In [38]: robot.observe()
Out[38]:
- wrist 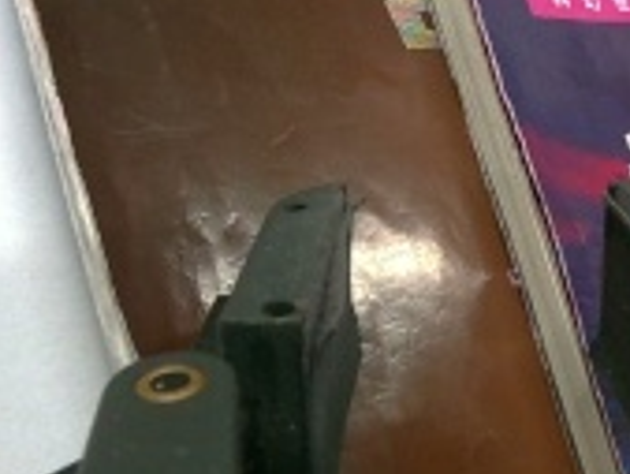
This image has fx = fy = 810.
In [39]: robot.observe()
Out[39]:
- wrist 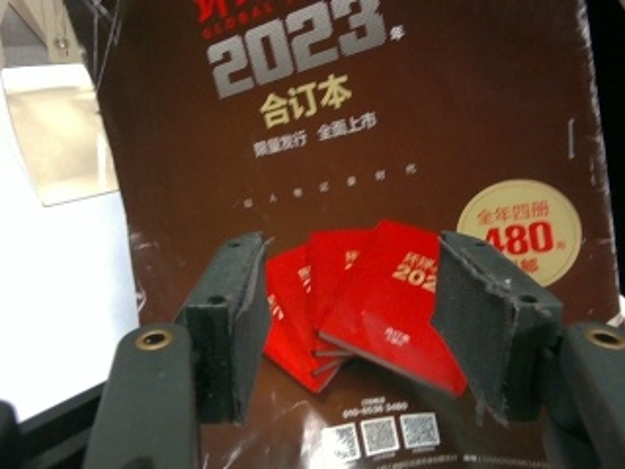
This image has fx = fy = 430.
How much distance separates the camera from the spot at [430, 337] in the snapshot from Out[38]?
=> Approx. 129 millimetres
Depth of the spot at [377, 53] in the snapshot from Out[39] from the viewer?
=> Approx. 169 millimetres
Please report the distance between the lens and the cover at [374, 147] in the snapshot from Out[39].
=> Approx. 177 millimetres
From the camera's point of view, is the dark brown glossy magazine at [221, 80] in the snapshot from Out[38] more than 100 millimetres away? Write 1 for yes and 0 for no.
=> 1
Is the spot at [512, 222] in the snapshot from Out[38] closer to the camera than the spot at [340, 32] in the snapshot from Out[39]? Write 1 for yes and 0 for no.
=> 1
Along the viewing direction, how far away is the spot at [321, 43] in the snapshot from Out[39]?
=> Approx. 174 millimetres
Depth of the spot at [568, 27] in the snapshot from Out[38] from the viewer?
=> Approx. 161 millimetres
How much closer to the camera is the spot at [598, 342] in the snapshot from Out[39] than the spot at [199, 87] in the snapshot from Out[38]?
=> 71 millimetres
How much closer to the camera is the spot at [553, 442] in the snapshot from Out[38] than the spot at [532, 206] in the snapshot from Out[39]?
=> 35 millimetres
